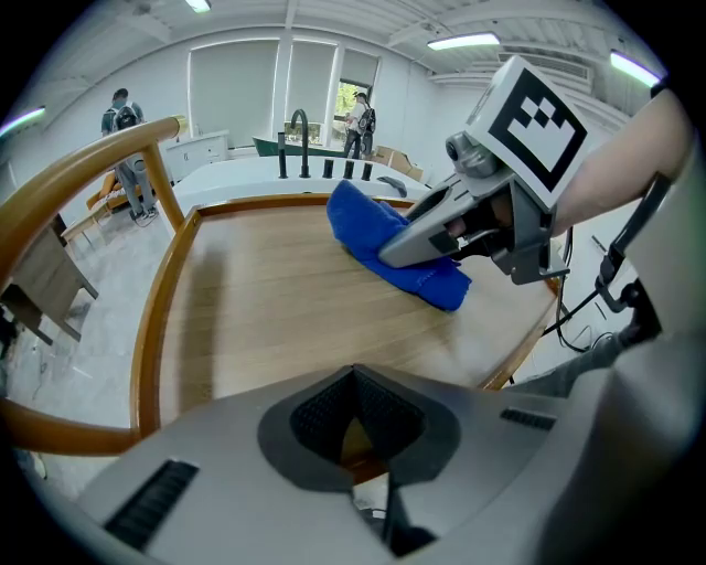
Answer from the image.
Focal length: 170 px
From where the camera is, is the spot at (392,193) the more distant one compared to the spot at (462,144)? yes
From where the camera is, is the spot at (475,291) the more distant one compared to the spot at (430,351)? yes
From where the camera is, is the spot at (447,280) the more distant one compared to the spot at (423,390)? yes
